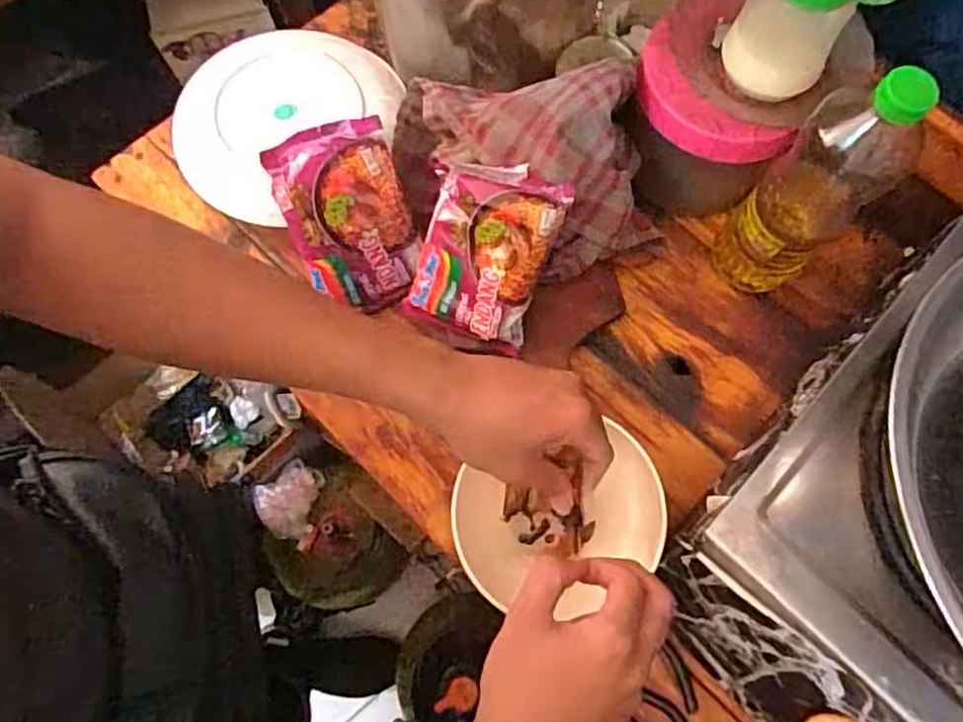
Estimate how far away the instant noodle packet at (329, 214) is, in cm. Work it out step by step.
Edges: (315, 127), (380, 311)
Actual size ~ 16.0 cm
Apparent size = sqrt((380 - 315)**2 + (311 - 127)**2) = 195 px
Focal length ~ 680 px
Depth = focal length * actual size / apparent size = 680 * 16.0 / 195 = 55.8 cm
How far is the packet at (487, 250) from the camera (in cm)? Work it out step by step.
Edges: (523, 166), (461, 348)
Actual size ~ 15.3 cm
Apparent size = sqrt((523 - 461)**2 + (348 - 166)**2) = 192 px
Depth = focal length * actual size / apparent size = 680 * 15.3 / 192 = 54.2 cm
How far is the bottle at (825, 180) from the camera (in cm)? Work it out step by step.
Edges: (718, 270), (936, 79)
Actual size ~ 21.6 cm
Apparent size = sqrt((936 - 718)**2 + (270 - 79)**2) = 290 px
Depth = focal length * actual size / apparent size = 680 * 21.6 / 290 = 50.6 cm
